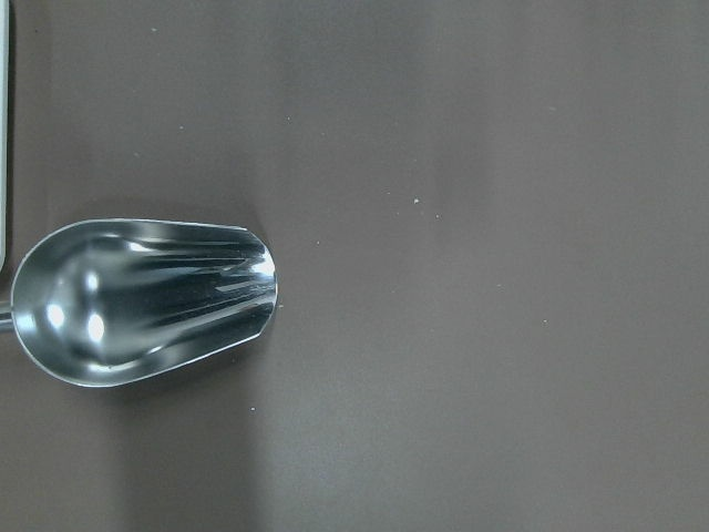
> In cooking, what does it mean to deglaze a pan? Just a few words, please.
Loosening browned bits with liquid
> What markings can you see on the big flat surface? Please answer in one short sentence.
It is a plain grey-brown surface dotted with a few tiny pale specks.
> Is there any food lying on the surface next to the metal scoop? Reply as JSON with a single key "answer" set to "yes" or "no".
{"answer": "no"}
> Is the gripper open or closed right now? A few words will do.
Can't tell; no gripper visible
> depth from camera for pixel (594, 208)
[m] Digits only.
0.349
